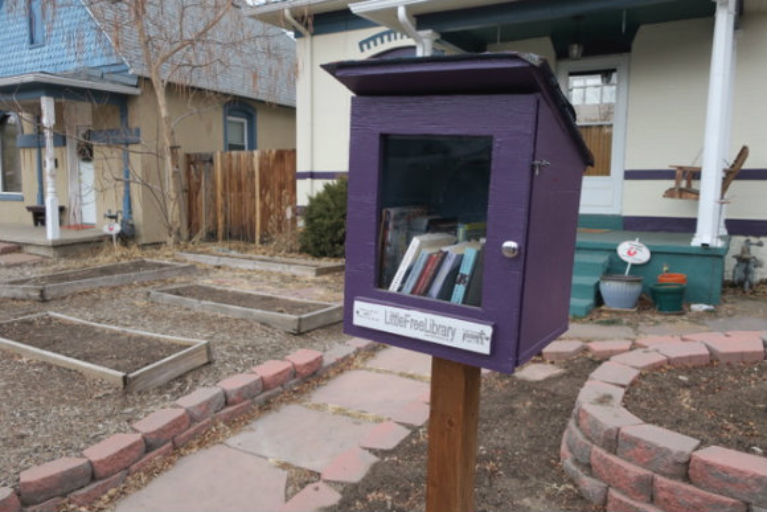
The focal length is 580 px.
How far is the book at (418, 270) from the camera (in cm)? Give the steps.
Endpoints: (431, 248), (402, 293)
True size: about 16.7 cm
Size in pixels = sqrt((431 - 402)^2 + (293 - 248)^2) = 54 px
Distance = focal length * true size / size in pixels = 580 * 16.7 / 54 = 179.4 cm
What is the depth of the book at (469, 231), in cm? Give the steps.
Endpoints: (456, 231), (486, 231)
True size: about 9.8 cm
Size in pixels = 486 - 456 = 30 px
Distance = focal length * true size / size in pixels = 580 * 9.8 / 30 = 189.5 cm
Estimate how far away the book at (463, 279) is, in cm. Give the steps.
Endpoints: (474, 246), (455, 303)
True size: about 17.9 cm
Size in pixels = sqrt((474 - 455)^2 + (303 - 246)^2) = 60 px
Distance = focal length * true size / size in pixels = 580 * 17.9 / 60 = 173.0 cm
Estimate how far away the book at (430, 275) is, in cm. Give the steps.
Endpoints: (440, 249), (417, 295)
True size: about 15.9 cm
Size in pixels = sqrt((440 - 417)^2 + (295 - 249)^2) = 51 px
Distance = focal length * true size / size in pixels = 580 * 15.9 / 51 = 180.8 cm
